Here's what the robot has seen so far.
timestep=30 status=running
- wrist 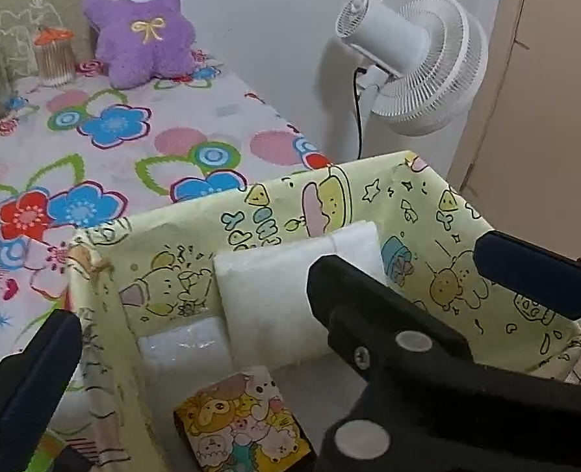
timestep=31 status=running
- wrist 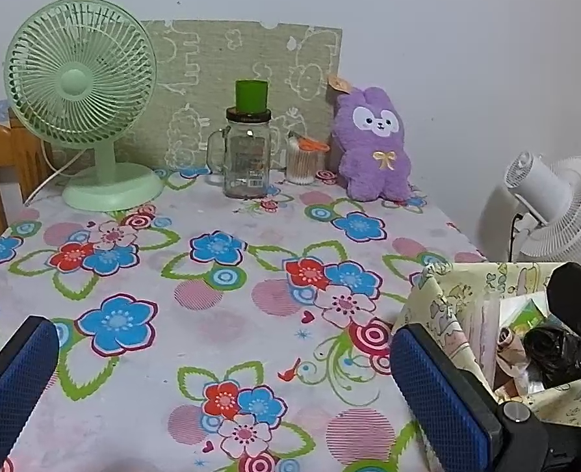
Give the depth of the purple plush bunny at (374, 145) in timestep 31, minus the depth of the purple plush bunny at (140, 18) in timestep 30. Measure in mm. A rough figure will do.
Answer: 245 millimetres
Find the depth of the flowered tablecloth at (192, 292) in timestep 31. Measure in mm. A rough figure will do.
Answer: 428 millimetres
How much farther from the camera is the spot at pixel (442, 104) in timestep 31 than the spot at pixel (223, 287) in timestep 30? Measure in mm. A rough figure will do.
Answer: 596 millimetres
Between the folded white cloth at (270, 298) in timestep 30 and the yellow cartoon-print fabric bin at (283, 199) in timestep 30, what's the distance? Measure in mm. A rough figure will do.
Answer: 49 millimetres
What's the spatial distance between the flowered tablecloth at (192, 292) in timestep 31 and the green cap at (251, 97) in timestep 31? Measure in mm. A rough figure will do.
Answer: 318 millimetres
